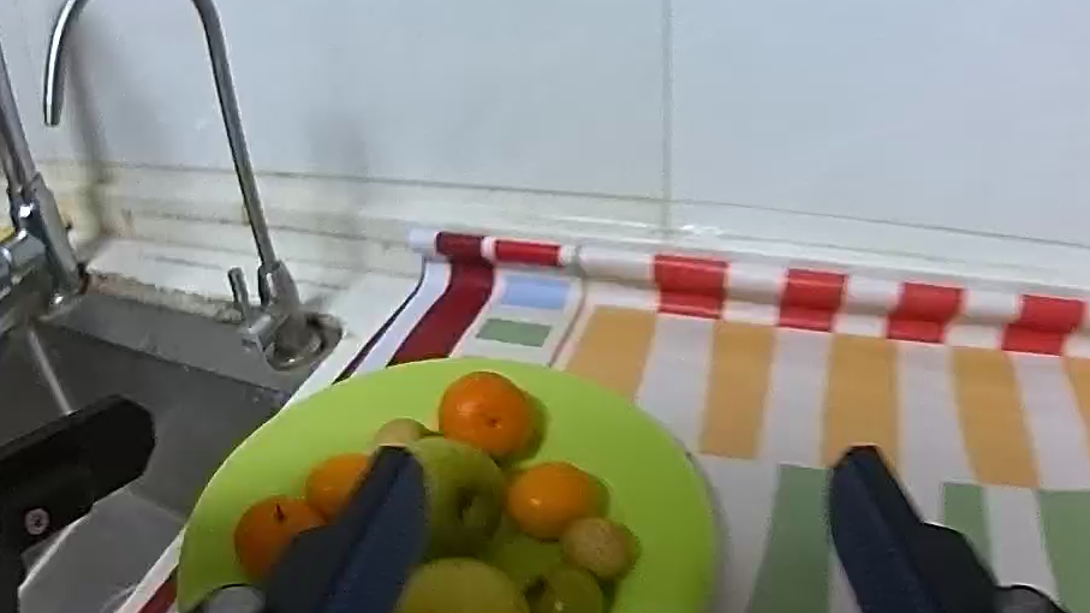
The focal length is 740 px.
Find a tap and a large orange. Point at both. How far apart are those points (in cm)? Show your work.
Tap: at (279, 327), depth ≈ 40.7 cm
Large orange: at (480, 408), depth ≈ 31.0 cm
Offset across the image ≈ 14.6 cm
Depth offset = 40.7 − 31.0 = 9.7 cm
Distance = √(offset across the image² + depth offset²) = √(14.6² + 9.7²) = 17.5 cm
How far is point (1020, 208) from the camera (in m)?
0.37
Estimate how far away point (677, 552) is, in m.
0.27
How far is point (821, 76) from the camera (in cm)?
36.7
